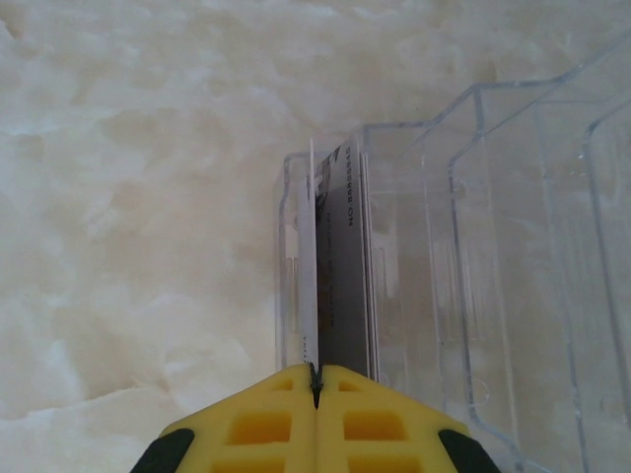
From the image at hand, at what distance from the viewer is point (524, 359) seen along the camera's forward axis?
0.161 metres

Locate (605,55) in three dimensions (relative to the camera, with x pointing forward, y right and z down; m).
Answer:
(0.189, 0.143, -0.091)

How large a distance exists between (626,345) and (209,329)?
0.176m

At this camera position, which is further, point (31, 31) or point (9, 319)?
point (31, 31)

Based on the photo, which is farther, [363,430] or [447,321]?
[447,321]

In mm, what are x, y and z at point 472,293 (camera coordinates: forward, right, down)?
(164, 67, 22)

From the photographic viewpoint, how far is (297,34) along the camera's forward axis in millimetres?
181

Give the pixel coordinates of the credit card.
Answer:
[344, 265]

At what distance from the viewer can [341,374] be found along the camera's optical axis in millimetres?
84

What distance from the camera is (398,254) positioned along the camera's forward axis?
16.5 cm

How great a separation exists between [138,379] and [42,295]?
5.2 centimetres

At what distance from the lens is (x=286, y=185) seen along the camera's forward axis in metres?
0.168

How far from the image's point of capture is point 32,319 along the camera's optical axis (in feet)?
0.503

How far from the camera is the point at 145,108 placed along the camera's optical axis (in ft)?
0.561

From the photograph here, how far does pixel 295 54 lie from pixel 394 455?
0.172 m

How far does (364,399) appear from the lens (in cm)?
7.3

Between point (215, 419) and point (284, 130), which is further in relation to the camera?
point (284, 130)

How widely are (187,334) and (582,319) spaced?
16.6cm
